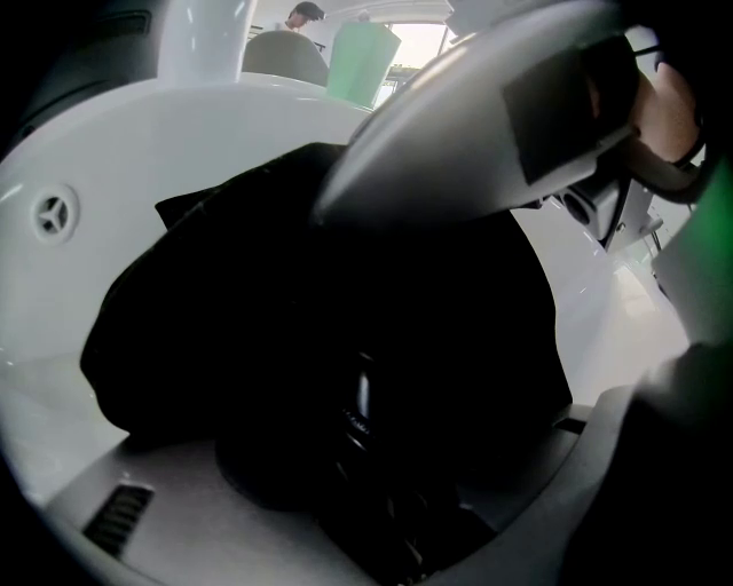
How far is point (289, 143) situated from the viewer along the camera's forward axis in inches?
3.50

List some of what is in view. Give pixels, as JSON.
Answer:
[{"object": "bag", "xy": [285, 286]}]
